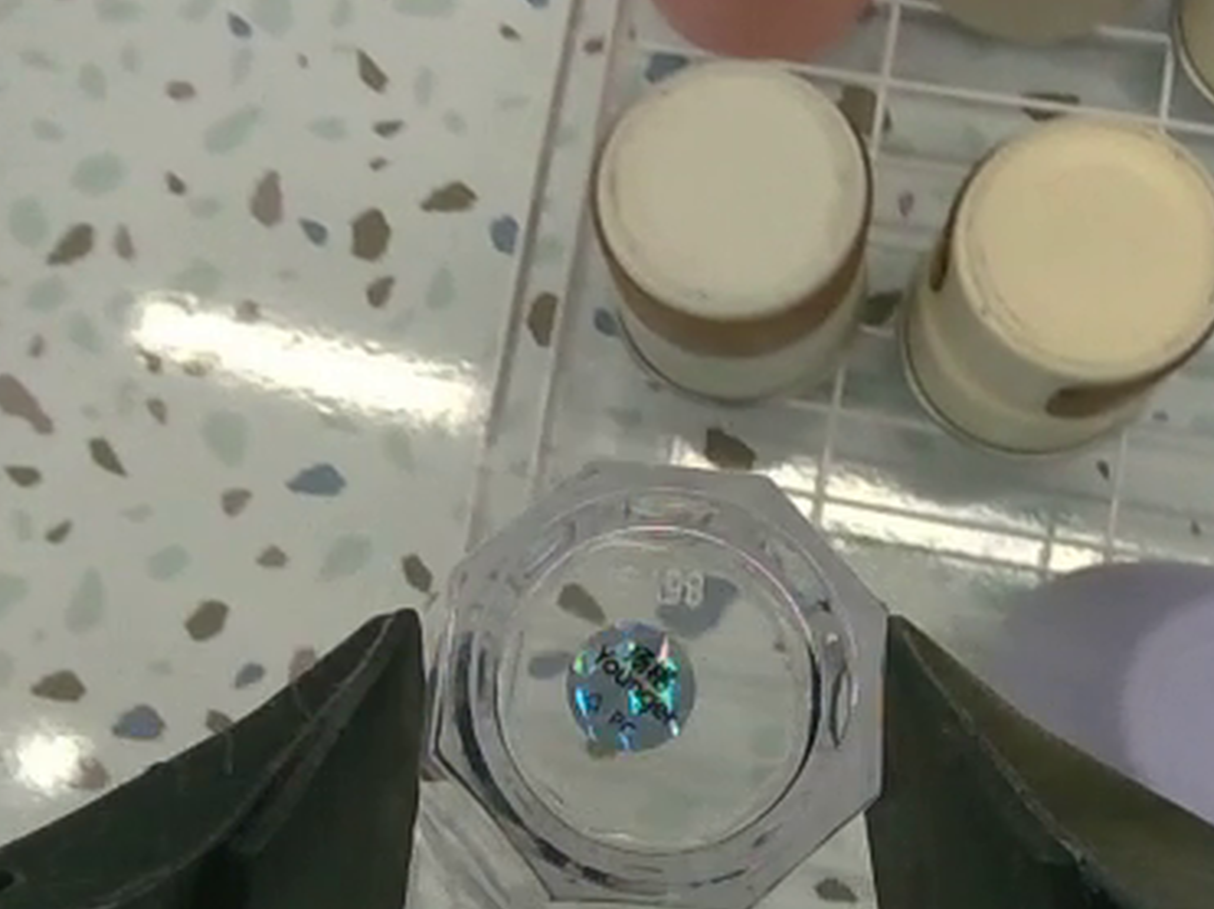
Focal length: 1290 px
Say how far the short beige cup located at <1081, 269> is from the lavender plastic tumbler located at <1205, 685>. The segment joining the short beige cup located at <1081, 269> and the lavender plastic tumbler located at <1205, 685> has a length of 98 millimeters.
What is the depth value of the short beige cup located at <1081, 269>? In this image, the depth of the short beige cup located at <1081, 269> is roughly 296 millimeters.
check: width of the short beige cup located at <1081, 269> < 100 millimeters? Yes.
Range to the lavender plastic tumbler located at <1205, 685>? The lavender plastic tumbler located at <1205, 685> has a depth from the camera of 261 millimeters.
